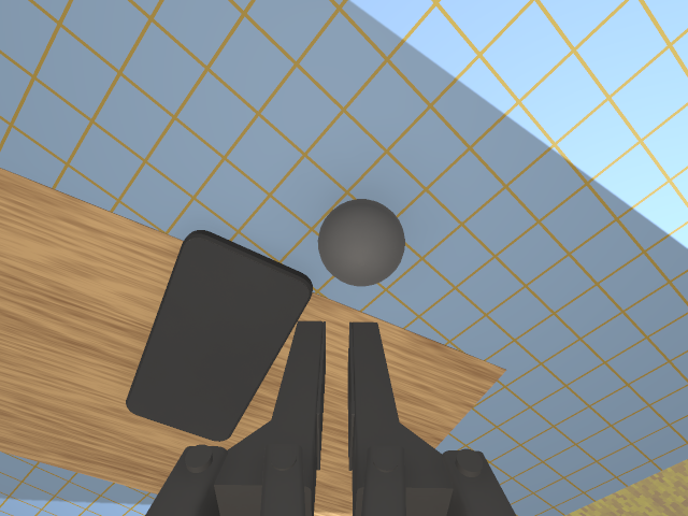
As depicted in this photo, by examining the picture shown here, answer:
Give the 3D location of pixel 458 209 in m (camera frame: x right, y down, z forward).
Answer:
(0.060, -0.026, 0.209)

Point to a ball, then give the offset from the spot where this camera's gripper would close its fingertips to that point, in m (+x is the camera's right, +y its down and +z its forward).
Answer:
[361, 242], offset (0.010, -0.033, 0.059)

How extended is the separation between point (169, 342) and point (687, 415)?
356mm

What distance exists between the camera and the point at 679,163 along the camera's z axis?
0.641 feet

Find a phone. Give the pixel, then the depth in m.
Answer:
(215,335), 0.242 m

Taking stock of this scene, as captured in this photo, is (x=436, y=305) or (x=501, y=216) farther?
(x=436, y=305)

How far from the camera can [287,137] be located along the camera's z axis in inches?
7.60

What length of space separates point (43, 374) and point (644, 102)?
0.387m

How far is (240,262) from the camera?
0.217 m

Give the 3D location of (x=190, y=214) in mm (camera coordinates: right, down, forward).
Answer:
(-83, -23, 214)

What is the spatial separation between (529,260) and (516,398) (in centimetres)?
11.0

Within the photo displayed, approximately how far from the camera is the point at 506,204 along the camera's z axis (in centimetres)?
20.7

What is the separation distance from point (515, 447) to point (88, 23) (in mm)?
366

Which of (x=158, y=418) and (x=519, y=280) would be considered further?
(x=158, y=418)

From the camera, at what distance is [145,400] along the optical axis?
27.0 cm

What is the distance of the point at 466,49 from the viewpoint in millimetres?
174

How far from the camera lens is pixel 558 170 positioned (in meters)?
0.198

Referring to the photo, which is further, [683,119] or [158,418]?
[158,418]

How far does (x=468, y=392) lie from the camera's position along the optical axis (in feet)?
0.892
